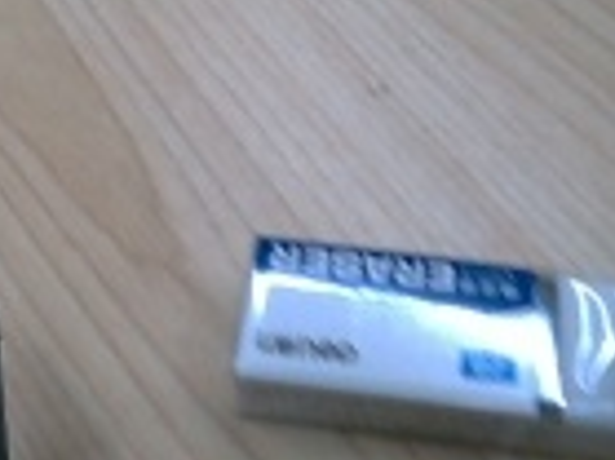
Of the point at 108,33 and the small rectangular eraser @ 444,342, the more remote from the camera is the point at 108,33.
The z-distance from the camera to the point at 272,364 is 0.103 m.
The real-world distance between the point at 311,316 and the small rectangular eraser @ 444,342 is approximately 0.015 m.
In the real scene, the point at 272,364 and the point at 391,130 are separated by 0.041 m, point to point.
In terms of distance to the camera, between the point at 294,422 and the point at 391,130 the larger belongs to the point at 391,130.
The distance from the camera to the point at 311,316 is 0.107 m.
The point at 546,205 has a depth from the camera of 0.125 m.
